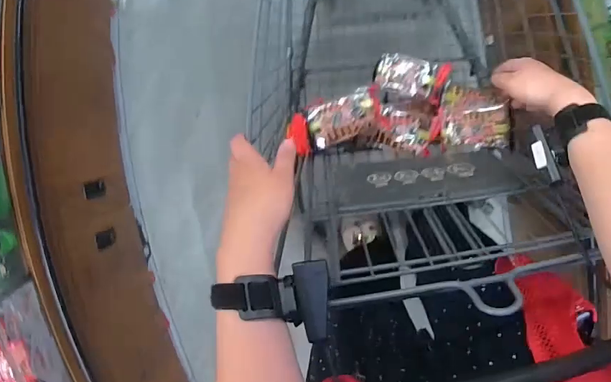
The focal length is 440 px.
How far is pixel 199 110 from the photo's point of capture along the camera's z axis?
1.332 m

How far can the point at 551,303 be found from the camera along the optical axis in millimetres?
486

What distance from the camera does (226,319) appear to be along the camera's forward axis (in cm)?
34.3

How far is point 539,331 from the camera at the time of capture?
0.449 metres

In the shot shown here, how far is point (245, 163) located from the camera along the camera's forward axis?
44.0 cm

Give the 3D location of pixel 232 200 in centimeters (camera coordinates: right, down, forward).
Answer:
(-7.1, 1.0, 41.8)

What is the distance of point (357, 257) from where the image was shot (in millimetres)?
1264

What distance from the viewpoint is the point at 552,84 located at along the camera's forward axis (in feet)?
1.362

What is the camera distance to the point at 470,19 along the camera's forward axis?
123.6 cm

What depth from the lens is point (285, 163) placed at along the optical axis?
0.427 m

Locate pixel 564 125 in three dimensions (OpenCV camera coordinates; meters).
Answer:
(0.257, -0.065, 0.382)
